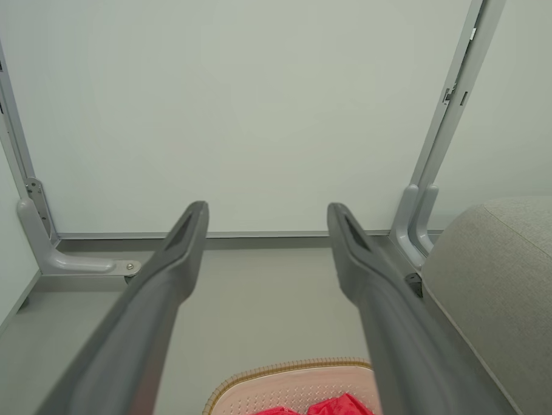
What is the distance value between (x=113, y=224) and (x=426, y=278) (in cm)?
76.5

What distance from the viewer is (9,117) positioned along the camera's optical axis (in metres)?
0.55

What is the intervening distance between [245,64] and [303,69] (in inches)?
5.00

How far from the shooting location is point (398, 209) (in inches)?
35.09

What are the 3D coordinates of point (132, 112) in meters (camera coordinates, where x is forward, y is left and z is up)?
(0.611, 0.306, 0.203)

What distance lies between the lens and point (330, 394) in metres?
0.49

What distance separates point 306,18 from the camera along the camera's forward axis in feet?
1.91

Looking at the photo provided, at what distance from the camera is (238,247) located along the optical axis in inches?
35.00

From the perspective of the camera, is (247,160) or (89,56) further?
(247,160)

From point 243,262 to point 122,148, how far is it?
429 mm

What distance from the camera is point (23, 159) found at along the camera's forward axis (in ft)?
1.98

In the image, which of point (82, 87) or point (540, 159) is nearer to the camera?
point (82, 87)

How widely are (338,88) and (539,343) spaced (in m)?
0.58

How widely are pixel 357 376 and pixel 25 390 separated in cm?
58.3

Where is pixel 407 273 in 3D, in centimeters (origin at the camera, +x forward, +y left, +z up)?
(86.2, -36.9, -18.5)

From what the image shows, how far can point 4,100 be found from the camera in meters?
0.54

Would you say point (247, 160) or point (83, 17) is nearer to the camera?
point (83, 17)

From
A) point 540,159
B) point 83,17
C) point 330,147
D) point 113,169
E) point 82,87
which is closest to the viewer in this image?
point 83,17

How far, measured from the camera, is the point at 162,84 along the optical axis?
1.951ft

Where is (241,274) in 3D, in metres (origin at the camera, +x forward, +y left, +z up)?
(0.801, 0.090, -0.178)

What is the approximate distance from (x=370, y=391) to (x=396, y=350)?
20.13 inches

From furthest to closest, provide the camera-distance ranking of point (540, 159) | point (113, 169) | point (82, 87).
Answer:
point (540, 159)
point (113, 169)
point (82, 87)

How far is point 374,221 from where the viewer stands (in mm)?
901
